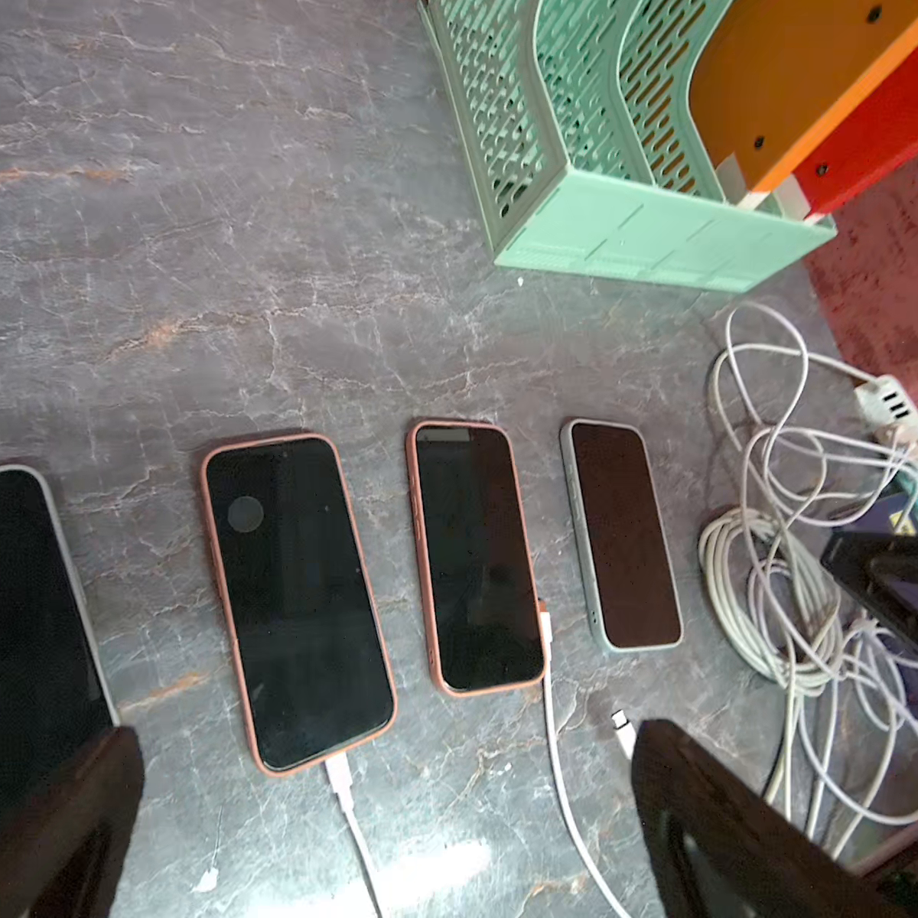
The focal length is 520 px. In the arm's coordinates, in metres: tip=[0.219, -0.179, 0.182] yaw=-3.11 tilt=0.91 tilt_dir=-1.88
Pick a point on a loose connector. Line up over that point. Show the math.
Loose connector: at (544, 629)
Where the gripper would land: (243, 700)
Offset right in the picture ≈ 0.177 m
Offset up in the picture ≈ 0.033 m
Picture right, in the arm's axes = (cos(yaw), sin(yaw)) = (cos(-3.11), sin(-3.11)) = (-1.000, -0.032)
Picture up, in the arm's axes = (-sin(yaw), cos(yaw)) = (0.032, -1.000)
Move = offset right × picture right + offset up × picture up = 0.177 × (-1.000, -0.032) + 0.033 × (0.032, -1.000) = (-0.176, -0.039) m
Goal = tip + move = (0.219, -0.179) + (-0.176, -0.039) = (0.043, -0.218) m
Distance to move = √((-0.176)² + (-0.039)²) = 0.180 m
Already lined up (within 0.02 m)? 0.180 ≥ 0.02, so no
